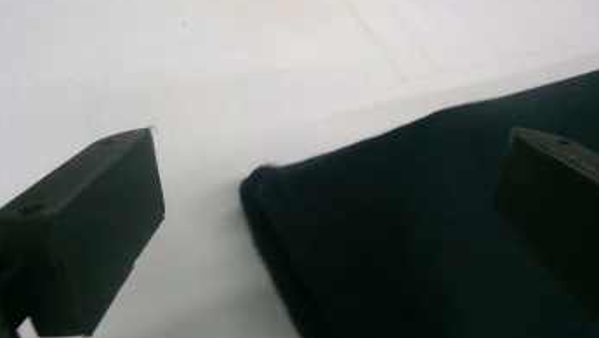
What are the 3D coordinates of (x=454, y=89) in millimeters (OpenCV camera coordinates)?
(95, -49, 227)

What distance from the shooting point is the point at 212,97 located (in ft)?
0.608

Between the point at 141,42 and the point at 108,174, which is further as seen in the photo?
the point at 141,42

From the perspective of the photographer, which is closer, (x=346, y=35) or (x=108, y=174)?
(x=108, y=174)

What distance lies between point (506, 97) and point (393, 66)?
67mm

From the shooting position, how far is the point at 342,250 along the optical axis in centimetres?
14.9

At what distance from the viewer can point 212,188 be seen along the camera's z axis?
161 mm

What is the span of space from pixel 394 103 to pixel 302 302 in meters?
0.123

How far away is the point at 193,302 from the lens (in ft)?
0.447

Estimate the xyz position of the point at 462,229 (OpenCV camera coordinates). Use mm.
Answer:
(73, 27, 167)

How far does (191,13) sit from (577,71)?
0.885ft

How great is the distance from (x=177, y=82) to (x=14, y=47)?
0.242ft

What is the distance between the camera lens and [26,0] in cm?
19.3

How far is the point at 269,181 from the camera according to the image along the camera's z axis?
0.500ft

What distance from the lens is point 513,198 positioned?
0.295 ft

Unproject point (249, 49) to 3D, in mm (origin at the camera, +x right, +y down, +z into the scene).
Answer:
(-28, -66, 208)

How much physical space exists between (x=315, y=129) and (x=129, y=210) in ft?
0.386

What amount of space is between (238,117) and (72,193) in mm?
120

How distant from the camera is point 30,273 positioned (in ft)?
0.205

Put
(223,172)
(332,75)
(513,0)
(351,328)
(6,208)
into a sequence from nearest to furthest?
(6,208)
(351,328)
(223,172)
(332,75)
(513,0)

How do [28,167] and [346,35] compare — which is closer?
[28,167]

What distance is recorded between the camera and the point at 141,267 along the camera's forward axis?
0.455ft

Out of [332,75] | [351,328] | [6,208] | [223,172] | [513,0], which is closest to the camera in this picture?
[6,208]
